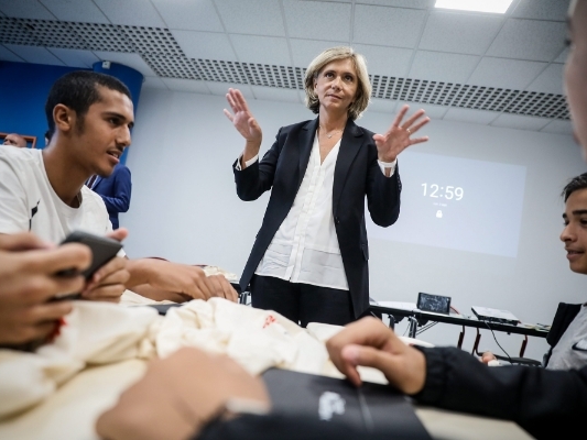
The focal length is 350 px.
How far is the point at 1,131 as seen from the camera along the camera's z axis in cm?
463

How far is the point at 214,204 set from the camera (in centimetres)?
472

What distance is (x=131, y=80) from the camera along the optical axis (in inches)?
171

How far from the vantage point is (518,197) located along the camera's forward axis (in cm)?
437

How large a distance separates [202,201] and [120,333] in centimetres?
434

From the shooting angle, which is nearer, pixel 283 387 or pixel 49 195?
pixel 283 387

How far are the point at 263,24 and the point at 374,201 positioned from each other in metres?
2.52

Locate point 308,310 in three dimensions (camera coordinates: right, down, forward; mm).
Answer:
(63, 373, 1423)

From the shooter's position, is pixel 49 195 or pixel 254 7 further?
pixel 254 7

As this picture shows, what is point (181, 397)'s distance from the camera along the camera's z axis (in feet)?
1.03

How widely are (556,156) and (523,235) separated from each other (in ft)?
3.75

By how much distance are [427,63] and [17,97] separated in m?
5.27

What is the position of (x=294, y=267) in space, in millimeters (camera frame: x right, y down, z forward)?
(4, 200, 1446)

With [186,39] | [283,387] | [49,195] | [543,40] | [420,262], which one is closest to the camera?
[283,387]

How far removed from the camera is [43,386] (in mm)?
379

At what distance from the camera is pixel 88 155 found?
1.28m

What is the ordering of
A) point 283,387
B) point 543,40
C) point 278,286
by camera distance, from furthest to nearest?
point 543,40 > point 278,286 > point 283,387

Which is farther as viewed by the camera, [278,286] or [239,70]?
[239,70]

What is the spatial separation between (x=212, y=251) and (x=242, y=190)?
127 inches

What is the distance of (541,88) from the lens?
362 centimetres

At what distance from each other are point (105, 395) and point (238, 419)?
243 mm

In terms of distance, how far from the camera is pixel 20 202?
3.22 feet

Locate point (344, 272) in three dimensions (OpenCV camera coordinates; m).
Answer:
(0.21, 0.22, 1.45)
